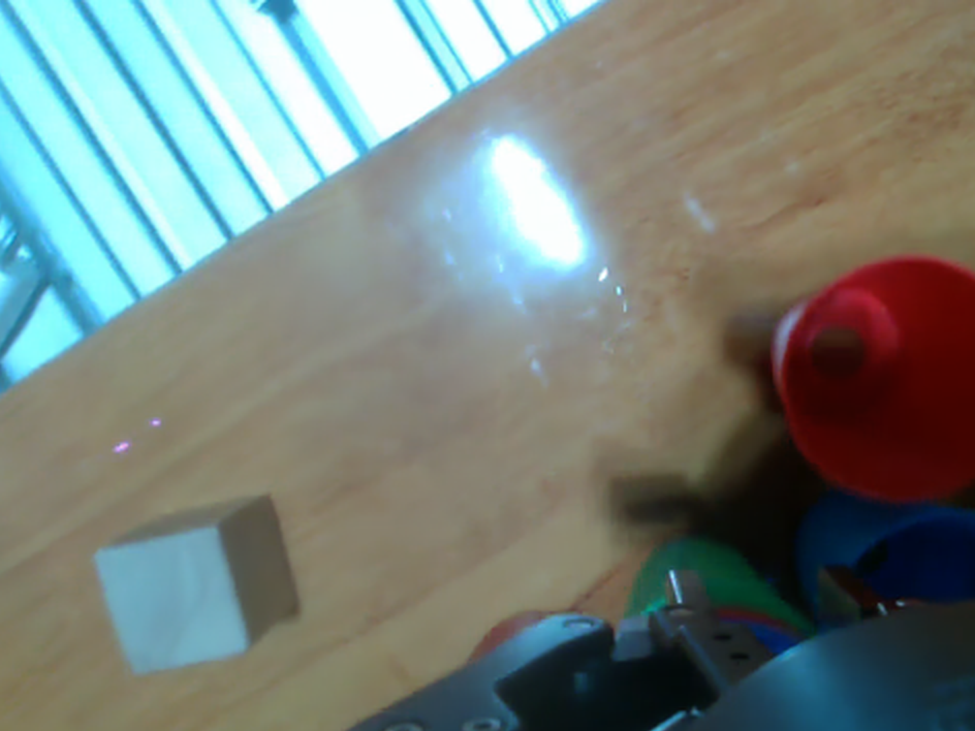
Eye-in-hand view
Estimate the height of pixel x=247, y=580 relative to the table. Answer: Its height is 3.9 centimeters.
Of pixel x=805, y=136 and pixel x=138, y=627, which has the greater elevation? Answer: Pixel x=138, y=627 is higher.
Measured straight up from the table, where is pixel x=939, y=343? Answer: It's 3.8 centimeters up.
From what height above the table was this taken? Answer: It's 38.4 centimeters up.
